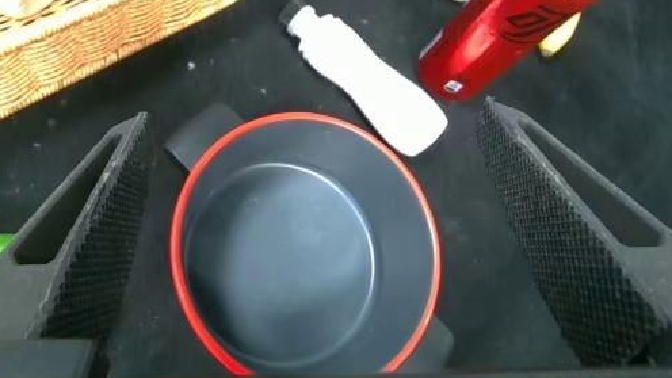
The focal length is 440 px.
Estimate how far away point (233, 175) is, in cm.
30.0
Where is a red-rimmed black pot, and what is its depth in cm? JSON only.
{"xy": [308, 264], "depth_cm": 29.0}
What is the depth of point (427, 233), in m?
0.248
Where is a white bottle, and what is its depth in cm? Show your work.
Pixel: (407, 118)
Endpoints: (291, 2), (431, 142)
Size in the image = √((431 - 291)² + (142 - 2)²) = 198 px
Actual size ≈ 14.9 cm
Depth = focal length · actual size / size in the image = 440 · 14.9 / 198 = 33.1 cm
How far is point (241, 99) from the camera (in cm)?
32.6
